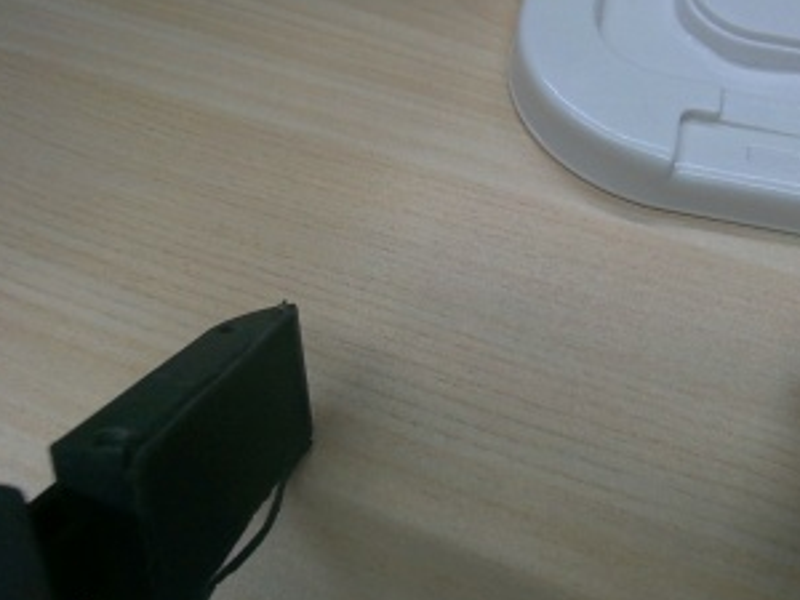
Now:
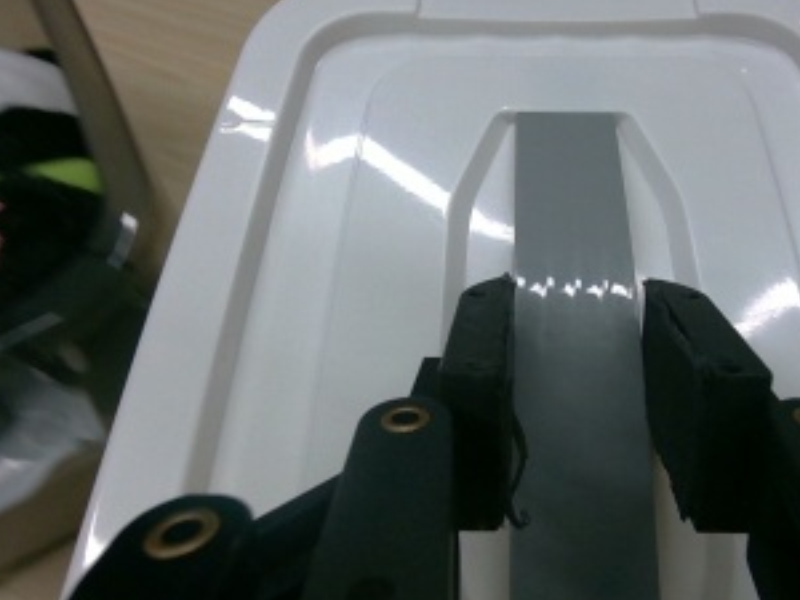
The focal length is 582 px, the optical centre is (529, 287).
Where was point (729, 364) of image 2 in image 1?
on the gripper
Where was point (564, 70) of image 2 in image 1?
out of view
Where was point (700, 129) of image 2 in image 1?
out of view
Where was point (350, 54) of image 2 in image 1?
out of view
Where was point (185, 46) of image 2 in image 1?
out of view
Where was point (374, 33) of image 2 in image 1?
out of view
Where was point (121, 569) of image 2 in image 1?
on the gripper
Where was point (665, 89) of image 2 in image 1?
out of view
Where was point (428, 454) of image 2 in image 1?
on the gripper
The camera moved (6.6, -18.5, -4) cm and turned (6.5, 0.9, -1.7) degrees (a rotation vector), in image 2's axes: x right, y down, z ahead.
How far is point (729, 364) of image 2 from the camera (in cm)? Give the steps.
In image 1: it moves with the camera, so can't triangulate
Estimated depth ≈ 7.8 cm
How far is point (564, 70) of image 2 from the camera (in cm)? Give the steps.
In image 1: out of view, so can't triangulate
Estimated depth ≈ 20.9 cm
